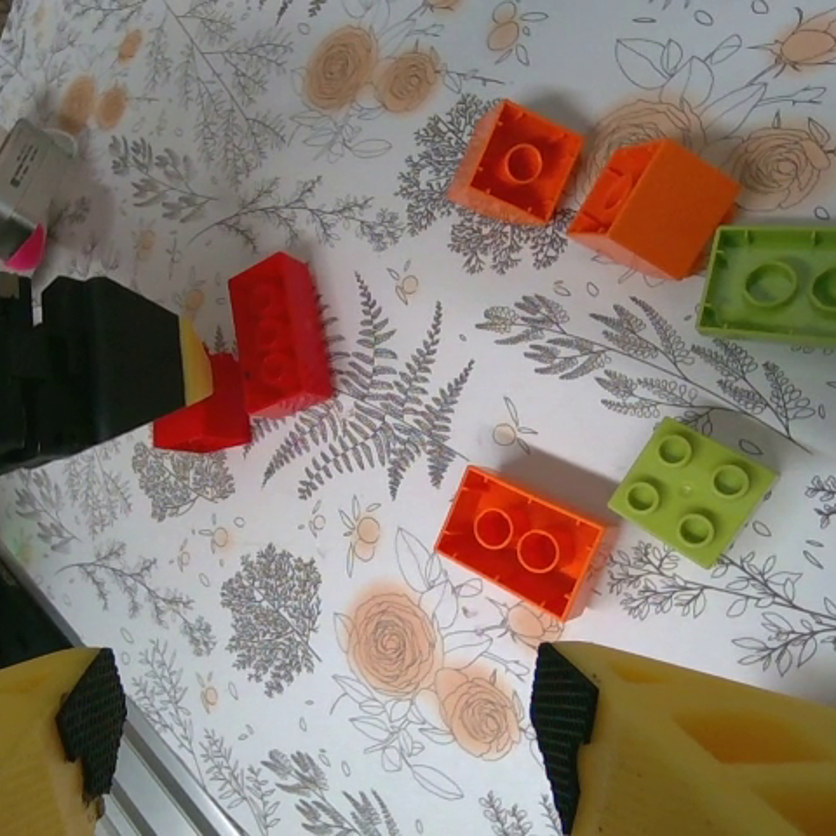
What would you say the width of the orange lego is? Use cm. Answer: I'd put it at 3.0 cm.
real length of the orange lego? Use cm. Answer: Roughly 4.6 cm at its longest.
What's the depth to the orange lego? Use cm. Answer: 21.4 cm from the camera.
